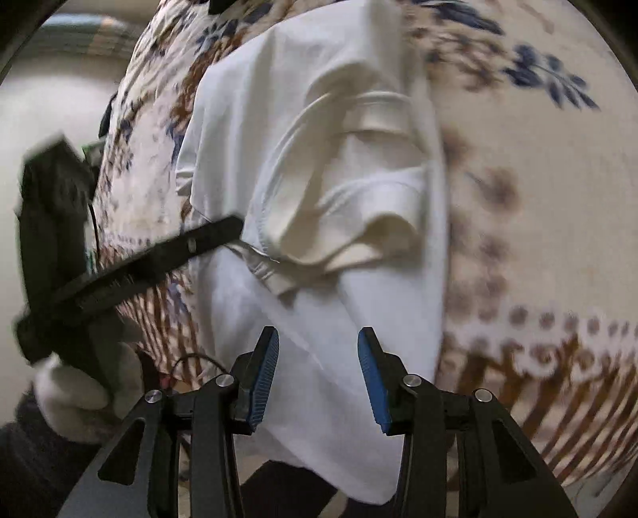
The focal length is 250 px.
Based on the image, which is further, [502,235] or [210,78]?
[210,78]

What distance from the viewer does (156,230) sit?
0.264 meters

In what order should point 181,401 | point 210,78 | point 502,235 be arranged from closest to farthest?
point 181,401 < point 502,235 < point 210,78

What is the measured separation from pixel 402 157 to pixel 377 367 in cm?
9.9

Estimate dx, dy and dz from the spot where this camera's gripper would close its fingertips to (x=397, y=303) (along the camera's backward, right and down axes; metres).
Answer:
(0.000, 0.044, -0.016)

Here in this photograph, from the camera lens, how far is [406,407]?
65 millimetres

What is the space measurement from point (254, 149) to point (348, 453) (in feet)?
0.807

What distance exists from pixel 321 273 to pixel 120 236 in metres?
0.441

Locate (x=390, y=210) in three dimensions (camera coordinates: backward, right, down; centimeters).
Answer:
(-10.9, 3.5, -2.6)

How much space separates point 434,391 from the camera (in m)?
0.066

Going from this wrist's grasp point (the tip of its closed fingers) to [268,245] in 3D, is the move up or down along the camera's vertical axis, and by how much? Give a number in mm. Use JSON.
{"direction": "up", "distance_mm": 48}

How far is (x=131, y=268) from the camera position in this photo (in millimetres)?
110

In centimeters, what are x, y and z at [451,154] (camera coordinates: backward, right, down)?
(-10.9, 7.4, -6.1)

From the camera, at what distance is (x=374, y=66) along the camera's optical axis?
9.3 cm

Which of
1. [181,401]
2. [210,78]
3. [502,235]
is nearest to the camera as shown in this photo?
[181,401]

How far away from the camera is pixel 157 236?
0.870 feet

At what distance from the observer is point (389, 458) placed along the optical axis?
140 millimetres

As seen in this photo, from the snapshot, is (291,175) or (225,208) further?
(225,208)

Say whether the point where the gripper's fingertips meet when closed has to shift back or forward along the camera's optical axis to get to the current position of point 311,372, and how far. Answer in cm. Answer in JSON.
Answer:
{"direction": "forward", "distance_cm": 3.7}

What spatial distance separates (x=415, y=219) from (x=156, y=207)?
0.986ft

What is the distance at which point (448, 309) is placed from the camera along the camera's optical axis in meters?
0.117

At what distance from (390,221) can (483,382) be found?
11.0 cm

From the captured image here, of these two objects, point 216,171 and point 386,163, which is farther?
point 216,171

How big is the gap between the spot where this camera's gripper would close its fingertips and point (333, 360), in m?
0.040

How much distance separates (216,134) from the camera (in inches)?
6.10

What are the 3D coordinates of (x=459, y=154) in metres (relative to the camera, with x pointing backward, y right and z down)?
(-0.106, 0.079, -0.061)

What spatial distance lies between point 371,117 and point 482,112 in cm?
6.9
